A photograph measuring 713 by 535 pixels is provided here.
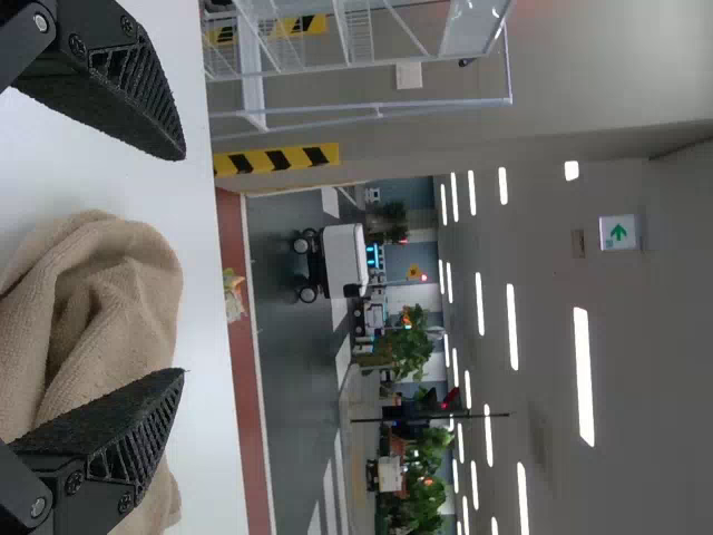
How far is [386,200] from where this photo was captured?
970.2 cm

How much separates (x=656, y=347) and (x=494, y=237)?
14.756 feet

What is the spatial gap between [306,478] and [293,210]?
2727 millimetres

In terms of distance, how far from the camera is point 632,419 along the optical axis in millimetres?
3231

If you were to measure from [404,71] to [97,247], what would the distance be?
203.0 centimetres

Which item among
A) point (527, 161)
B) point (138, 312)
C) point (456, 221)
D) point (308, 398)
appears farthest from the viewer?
point (456, 221)

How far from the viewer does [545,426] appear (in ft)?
17.304

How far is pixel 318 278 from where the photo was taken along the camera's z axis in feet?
15.253

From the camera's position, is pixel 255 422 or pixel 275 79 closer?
pixel 275 79

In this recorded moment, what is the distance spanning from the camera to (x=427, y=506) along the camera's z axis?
9.861 m

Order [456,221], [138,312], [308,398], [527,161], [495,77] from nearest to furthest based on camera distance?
[138,312], [495,77], [527,161], [308,398], [456,221]

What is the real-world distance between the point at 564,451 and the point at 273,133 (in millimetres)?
4562

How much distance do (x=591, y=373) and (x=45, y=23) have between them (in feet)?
14.631

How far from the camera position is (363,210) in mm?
10040

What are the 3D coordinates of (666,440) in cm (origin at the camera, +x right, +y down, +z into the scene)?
(202.0, 115.5, 281.2)

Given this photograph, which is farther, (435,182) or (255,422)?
(435,182)

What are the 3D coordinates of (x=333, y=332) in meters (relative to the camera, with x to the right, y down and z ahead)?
(-0.339, 1.068, 6.739)

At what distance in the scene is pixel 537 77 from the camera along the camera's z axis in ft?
6.563

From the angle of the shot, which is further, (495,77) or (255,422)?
(255,422)

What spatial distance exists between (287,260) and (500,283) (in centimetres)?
408.3

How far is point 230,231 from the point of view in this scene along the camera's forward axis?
2813 mm

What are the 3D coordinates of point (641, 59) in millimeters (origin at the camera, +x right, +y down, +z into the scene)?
(1286, -919, 1951)

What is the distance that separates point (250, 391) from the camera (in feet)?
9.626
